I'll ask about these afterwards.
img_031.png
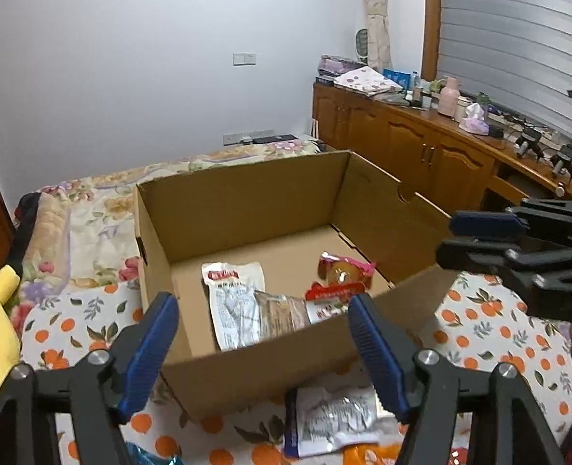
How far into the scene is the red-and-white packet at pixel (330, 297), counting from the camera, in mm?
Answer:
Along the camera's viewing axis, the red-and-white packet at pixel (330, 297) is 324 millimeters out.
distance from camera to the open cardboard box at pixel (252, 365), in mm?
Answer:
The open cardboard box at pixel (252, 365) appears at a camera distance of 181 millimeters.
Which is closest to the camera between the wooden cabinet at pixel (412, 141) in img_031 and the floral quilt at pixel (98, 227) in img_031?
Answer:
Checking the wooden cabinet at pixel (412, 141) in img_031 against the floral quilt at pixel (98, 227) in img_031, the one with less depth is the floral quilt.
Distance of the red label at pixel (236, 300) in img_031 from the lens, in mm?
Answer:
Looking through the camera, the red label at pixel (236, 300) in img_031 is about 325 millimeters away.
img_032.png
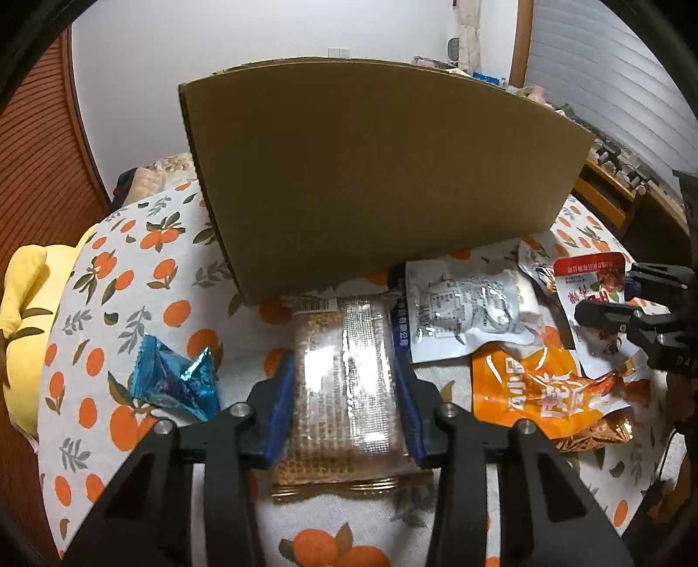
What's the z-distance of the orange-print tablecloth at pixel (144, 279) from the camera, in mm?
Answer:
The estimated depth of the orange-print tablecloth at pixel (144, 279) from the camera is 162 millimeters.
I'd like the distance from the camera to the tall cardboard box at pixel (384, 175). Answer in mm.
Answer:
The distance from the camera to the tall cardboard box at pixel (384, 175) is 113 millimeters.
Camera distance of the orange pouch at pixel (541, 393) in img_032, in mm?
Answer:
The z-distance from the camera to the orange pouch at pixel (541, 393) in img_032 is 110 millimeters.
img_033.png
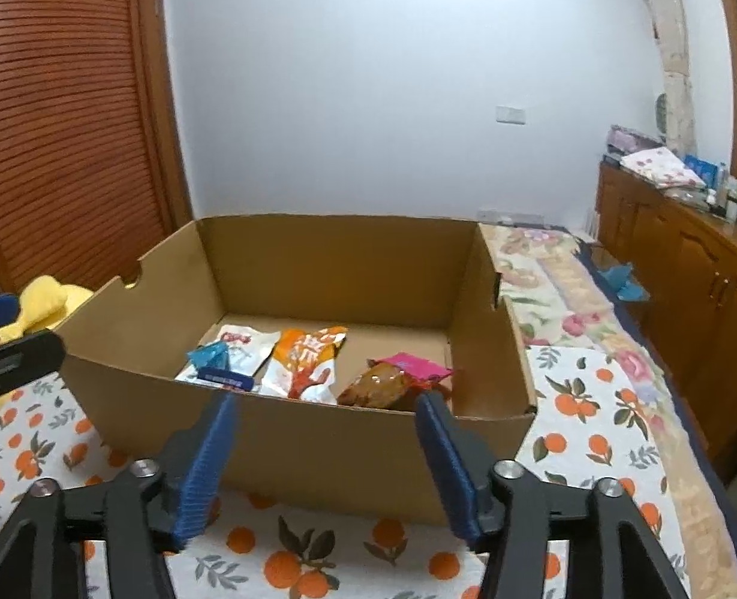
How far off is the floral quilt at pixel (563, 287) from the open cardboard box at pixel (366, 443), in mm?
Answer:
The distance separating the open cardboard box at pixel (366, 443) and the floral quilt at pixel (563, 287) is roughly 1042 millimeters.
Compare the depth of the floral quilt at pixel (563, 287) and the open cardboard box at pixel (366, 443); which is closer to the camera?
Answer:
Between the floral quilt at pixel (563, 287) and the open cardboard box at pixel (366, 443), the lens is nearest to the open cardboard box.
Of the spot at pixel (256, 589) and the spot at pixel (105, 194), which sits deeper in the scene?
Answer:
Looking at the spot at pixel (256, 589) and the spot at pixel (105, 194), the one further back is the spot at pixel (105, 194).
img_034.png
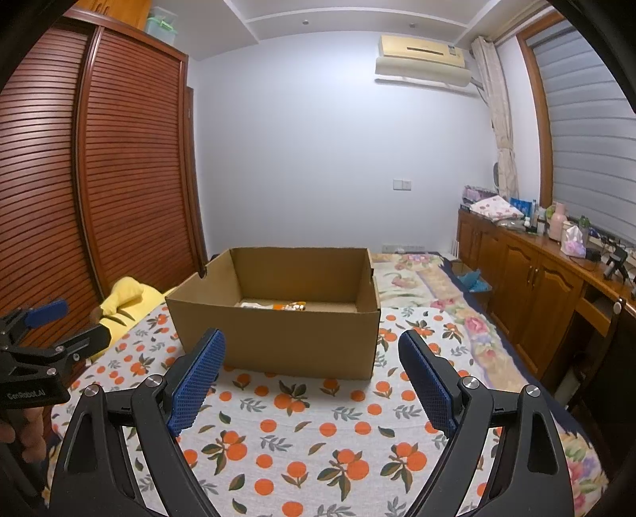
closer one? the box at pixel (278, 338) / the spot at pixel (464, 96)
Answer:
Between the box at pixel (278, 338) and the spot at pixel (464, 96), the one that comes first in depth is the box at pixel (278, 338).
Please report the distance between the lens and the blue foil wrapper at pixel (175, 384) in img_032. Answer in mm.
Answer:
The distance from the camera to the blue foil wrapper at pixel (175, 384) in img_032 is 100 millimeters.
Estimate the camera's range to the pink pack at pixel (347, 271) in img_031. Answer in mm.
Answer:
Judging by eye, the pink pack at pixel (347, 271) in img_031 is 355 millimeters from the camera.
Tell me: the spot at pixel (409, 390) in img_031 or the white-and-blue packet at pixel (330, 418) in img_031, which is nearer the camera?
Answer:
Between the spot at pixel (409, 390) in img_031 and the white-and-blue packet at pixel (330, 418) in img_031, the one that comes first in depth is the spot at pixel (409, 390) in img_031.
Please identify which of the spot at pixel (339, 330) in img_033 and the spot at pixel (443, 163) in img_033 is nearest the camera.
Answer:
Comparing the spot at pixel (339, 330) in img_033 and the spot at pixel (443, 163) in img_033, the smaller distance from the camera belongs to the spot at pixel (339, 330) in img_033.
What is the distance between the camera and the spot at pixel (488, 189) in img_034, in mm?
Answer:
The depth at the spot at pixel (488, 189) in img_034 is 1869 millimeters.
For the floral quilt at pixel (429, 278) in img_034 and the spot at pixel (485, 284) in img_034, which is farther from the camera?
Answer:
Depth comparison of the floral quilt at pixel (429, 278) in img_034 and the spot at pixel (485, 284) in img_034: the farther is the spot at pixel (485, 284) in img_034.
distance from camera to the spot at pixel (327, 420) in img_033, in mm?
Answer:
The spot at pixel (327, 420) in img_033 is at a depth of 156 millimeters.
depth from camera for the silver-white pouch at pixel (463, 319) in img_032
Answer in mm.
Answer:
The picture puts the silver-white pouch at pixel (463, 319) in img_032 at a depth of 131 millimeters.
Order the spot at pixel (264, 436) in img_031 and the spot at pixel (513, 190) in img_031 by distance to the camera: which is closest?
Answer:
Between the spot at pixel (264, 436) in img_031 and the spot at pixel (513, 190) in img_031, the one closer to the camera is the spot at pixel (264, 436) in img_031.
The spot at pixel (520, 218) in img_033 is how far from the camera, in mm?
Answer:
The spot at pixel (520, 218) in img_033 sits 2024 millimeters from the camera.
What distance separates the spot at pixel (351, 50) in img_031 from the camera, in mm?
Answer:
The spot at pixel (351, 50) in img_031 appears at a camera distance of 2128 millimeters.
